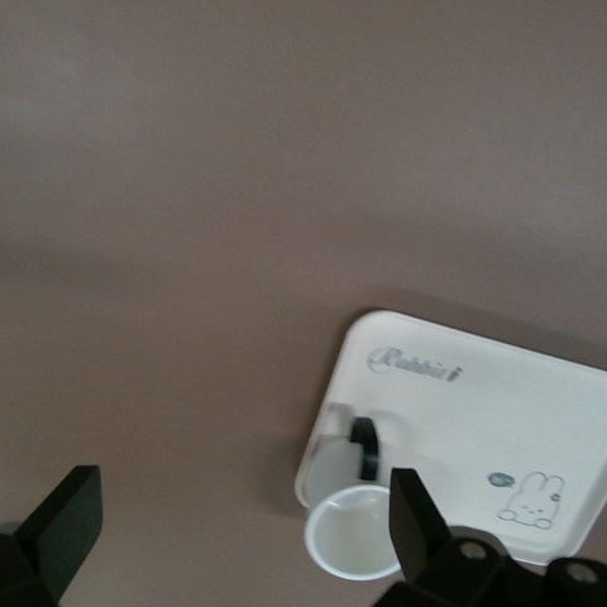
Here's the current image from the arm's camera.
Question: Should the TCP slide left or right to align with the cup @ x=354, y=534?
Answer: right

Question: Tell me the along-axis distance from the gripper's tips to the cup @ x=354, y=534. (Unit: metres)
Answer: roughly 0.276 metres

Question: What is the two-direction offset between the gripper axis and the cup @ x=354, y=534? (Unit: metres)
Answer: right by 0.083 metres / down by 0.172 metres

